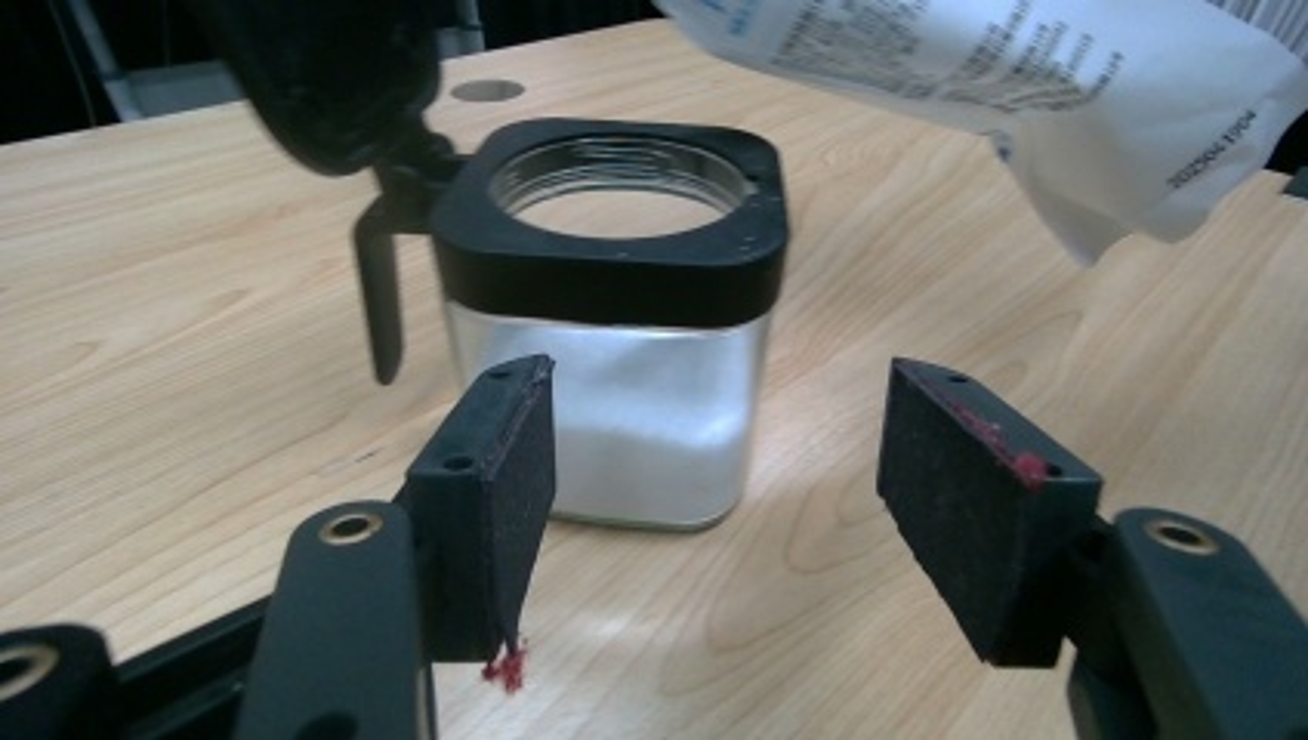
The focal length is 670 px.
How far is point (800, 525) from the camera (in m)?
0.178
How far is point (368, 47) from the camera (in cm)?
12.7
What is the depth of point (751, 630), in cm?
15.4
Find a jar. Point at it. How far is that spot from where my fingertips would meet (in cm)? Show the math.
Where the fingertips would meet: pixel (711, 414), depth ≈ 11.4 cm
Jar: pixel (618, 325), depth ≈ 13.1 cm
Ahead = object depth - fingertip depth = 13.1 - 11.4 = 1.7 cm
Right of the fingertips ≈ -1.7 cm
Down from the fingertips ≈ -1.6 cm
Straight-line distance = sqrt(ahead^2 + right^2 + down^2) = sqrt(1.7^2 + (-1.7)^2 + (-1.6)^2) = 2.9 cm
